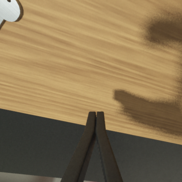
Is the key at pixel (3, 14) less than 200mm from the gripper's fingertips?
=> Yes.
